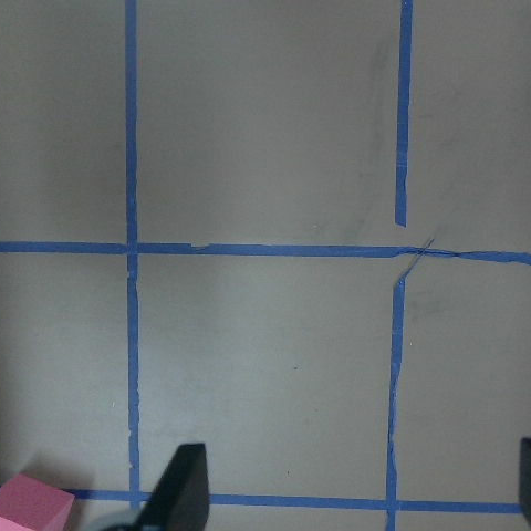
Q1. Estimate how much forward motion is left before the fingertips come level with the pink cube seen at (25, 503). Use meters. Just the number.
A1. 0.273

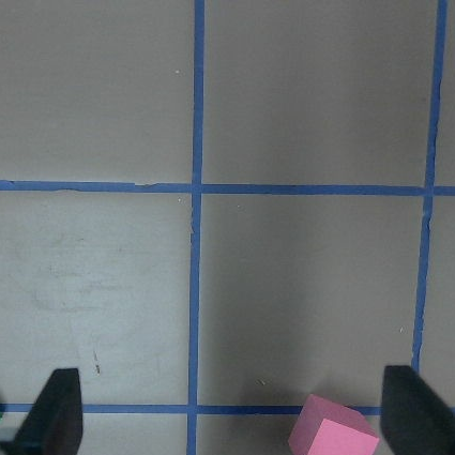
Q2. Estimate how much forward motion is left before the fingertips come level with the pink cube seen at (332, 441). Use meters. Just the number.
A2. 0.287

